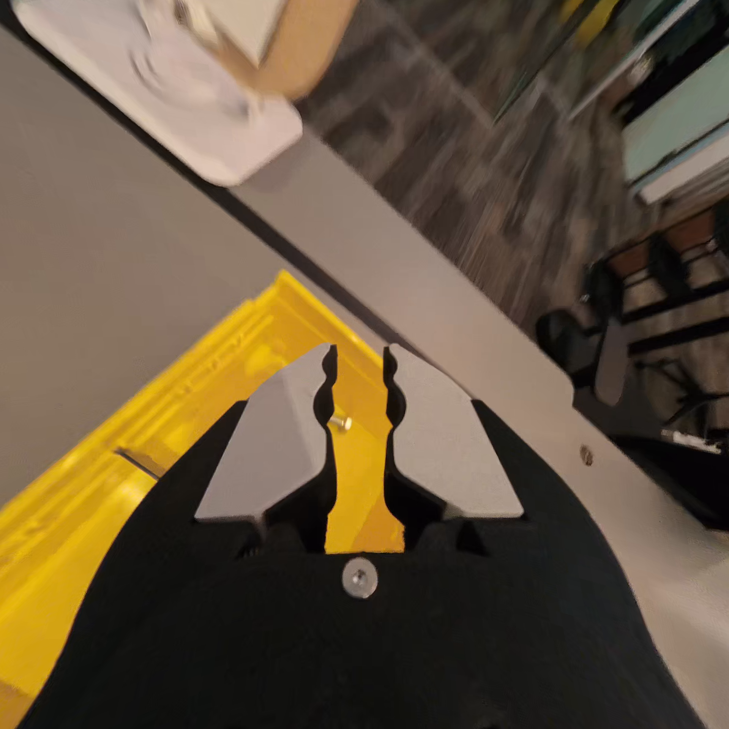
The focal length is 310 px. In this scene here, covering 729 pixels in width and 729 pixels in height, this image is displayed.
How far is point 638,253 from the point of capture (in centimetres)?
198.7

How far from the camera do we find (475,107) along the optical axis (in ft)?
6.865

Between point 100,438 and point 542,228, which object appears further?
point 542,228

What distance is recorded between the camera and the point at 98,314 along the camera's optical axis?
0.245 meters

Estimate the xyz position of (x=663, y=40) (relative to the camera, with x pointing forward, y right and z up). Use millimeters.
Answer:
(3021, 2957, 3201)

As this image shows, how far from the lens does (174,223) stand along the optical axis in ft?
0.950

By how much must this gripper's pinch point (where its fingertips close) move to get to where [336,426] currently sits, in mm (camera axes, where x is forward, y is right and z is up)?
(160, -26, -68)

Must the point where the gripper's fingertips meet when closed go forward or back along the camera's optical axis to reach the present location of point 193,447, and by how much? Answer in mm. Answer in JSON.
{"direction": "back", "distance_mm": 66}

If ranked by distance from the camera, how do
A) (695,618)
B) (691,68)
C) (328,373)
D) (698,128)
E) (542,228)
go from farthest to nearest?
(691,68), (698,128), (542,228), (695,618), (328,373)

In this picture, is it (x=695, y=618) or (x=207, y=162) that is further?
(x=695, y=618)

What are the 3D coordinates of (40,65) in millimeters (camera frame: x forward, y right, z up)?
(272, -288, 266)

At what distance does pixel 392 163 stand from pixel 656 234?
1606mm

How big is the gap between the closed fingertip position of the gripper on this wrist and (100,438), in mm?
134

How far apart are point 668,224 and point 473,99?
1561 millimetres

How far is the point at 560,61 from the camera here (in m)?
3.106

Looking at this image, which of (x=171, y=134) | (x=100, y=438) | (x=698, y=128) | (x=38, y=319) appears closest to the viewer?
(x=100, y=438)

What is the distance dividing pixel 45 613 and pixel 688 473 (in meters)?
1.009

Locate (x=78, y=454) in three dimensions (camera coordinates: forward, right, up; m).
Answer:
(0.144, -0.135, -0.042)

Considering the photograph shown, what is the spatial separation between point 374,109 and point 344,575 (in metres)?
2.077

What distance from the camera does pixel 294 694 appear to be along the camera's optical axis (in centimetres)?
3.9

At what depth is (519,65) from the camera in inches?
103.50

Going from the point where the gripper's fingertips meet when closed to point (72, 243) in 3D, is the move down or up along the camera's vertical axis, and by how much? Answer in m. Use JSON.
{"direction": "up", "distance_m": 0.092}

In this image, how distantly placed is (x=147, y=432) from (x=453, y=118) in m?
2.453

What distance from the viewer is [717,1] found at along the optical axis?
106.87 inches

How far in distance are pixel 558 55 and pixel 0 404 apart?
15.944ft

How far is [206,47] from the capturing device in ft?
0.658

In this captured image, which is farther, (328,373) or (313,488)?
(328,373)
